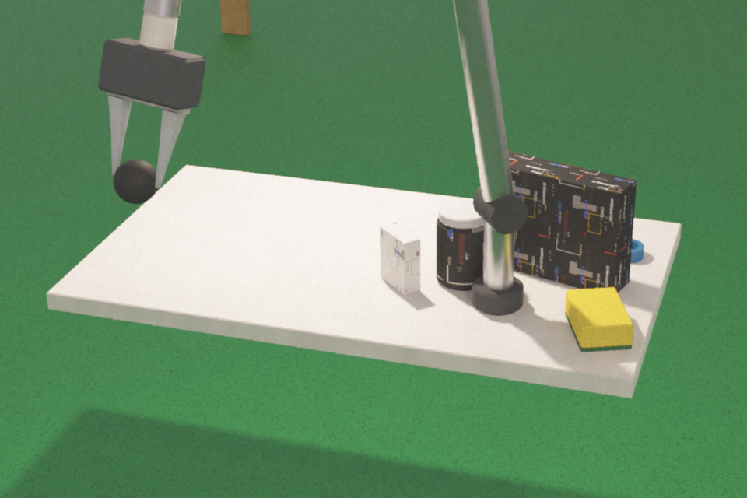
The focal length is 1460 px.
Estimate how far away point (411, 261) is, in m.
2.135
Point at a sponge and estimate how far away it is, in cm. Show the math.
Pixel: (598, 320)
Edges: (568, 321), (630, 317)
Apparent span = √((630 - 568)² + (321 - 317)²) = 62 px
Physical span ≈ 8.9 cm
Depth = focal length · physical span / apparent span = 1460 · 8.9 / 62 = 209.6 cm
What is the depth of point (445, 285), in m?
2.166
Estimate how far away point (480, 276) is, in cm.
212.9
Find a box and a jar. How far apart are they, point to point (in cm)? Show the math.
Box: pixel (573, 223), depth ≈ 212.5 cm
Jar: pixel (459, 245), depth ≈ 212.4 cm
Offset in the image plane ≈ 17.0 cm
Depth offset = 212.5 - 212.4 = 0.1 cm
Straight-line distance = √(offset in the image plane² + depth offset²) = √(17.0² + 0.1²) = 17.0 cm
